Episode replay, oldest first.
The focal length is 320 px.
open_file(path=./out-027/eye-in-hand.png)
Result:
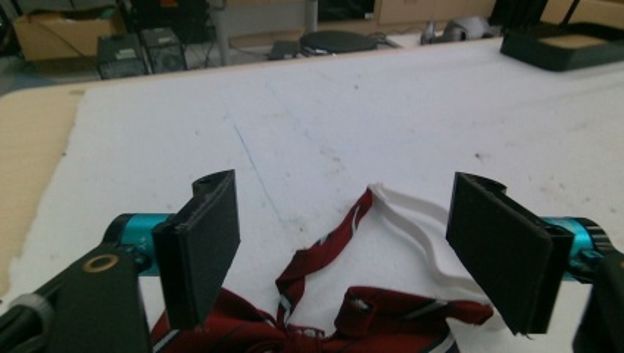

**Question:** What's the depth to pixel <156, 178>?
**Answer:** roughly 22.6 centimetres

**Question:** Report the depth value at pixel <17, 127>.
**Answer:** roughly 30.4 centimetres

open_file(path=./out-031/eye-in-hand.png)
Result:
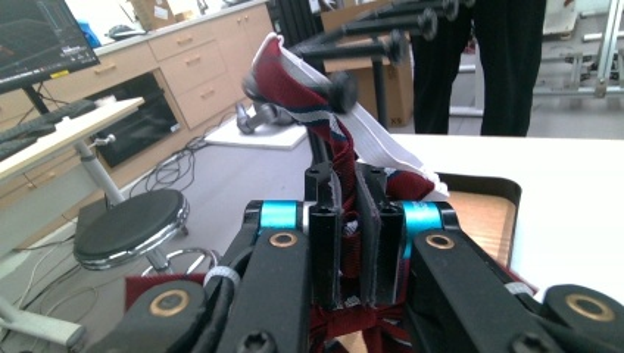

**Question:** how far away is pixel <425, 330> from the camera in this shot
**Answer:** roughly 6.7 centimetres

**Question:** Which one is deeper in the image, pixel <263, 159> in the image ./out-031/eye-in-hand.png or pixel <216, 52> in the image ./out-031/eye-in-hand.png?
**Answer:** pixel <216, 52> in the image ./out-031/eye-in-hand.png

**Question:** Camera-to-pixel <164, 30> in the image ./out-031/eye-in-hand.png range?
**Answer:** roughly 234.2 centimetres

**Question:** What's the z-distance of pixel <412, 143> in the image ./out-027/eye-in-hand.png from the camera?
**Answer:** roughly 27.0 centimetres

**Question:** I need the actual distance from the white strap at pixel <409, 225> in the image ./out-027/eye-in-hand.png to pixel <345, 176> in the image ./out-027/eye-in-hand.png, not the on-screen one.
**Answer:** roughly 6.4 centimetres

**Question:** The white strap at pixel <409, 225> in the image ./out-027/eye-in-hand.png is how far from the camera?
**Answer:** roughly 18.8 centimetres

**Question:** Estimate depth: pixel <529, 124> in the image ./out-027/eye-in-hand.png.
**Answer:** roughly 30.3 centimetres

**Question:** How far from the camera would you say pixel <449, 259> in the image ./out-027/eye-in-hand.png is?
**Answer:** roughly 17.6 centimetres

